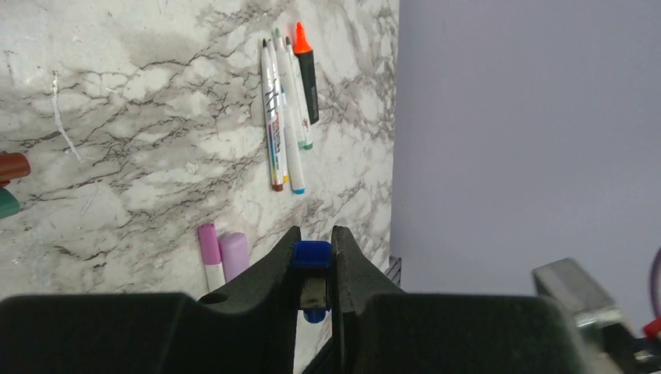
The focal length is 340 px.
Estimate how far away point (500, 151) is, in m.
0.615
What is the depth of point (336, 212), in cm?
46.4
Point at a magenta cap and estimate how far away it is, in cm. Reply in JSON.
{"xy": [207, 234], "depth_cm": 24.9}
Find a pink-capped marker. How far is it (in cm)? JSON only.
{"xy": [212, 259], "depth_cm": 25.4}
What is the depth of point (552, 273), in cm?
18.9
